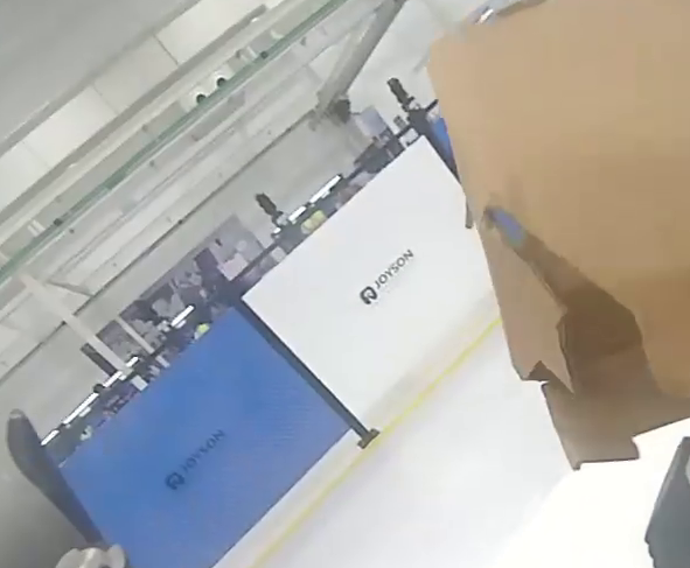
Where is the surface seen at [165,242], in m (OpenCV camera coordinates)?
(-1.690, -0.375, 5.681)

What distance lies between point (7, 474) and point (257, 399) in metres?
3.210

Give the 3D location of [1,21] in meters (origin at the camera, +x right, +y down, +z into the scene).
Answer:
(-2.672, -2.020, 5.023)

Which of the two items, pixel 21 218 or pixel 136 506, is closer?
pixel 136 506

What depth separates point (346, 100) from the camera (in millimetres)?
6150

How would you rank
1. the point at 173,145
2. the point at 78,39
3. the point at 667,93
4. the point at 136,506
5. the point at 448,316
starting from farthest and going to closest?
the point at 173,145
the point at 78,39
the point at 448,316
the point at 136,506
the point at 667,93

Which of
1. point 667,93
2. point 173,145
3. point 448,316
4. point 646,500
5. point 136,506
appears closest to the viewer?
point 667,93

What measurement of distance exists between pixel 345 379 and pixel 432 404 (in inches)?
21.64

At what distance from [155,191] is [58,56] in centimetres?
126.8

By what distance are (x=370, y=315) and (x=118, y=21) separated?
3755 millimetres

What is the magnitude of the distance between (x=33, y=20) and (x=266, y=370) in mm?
3859

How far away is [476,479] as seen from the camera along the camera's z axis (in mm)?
2153

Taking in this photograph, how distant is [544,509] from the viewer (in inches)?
24.48

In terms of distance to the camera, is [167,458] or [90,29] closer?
[167,458]

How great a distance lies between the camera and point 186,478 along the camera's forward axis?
3.094 m

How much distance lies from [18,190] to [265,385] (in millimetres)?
3769

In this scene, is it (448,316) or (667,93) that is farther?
(448,316)

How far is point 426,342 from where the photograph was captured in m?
3.428

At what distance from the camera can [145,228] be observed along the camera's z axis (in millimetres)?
5792

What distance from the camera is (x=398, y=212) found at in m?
3.375

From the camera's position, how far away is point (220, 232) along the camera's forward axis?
5.810 m

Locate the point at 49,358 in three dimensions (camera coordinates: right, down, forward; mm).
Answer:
(-2606, 657, 5134)

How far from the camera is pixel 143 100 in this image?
19.416ft
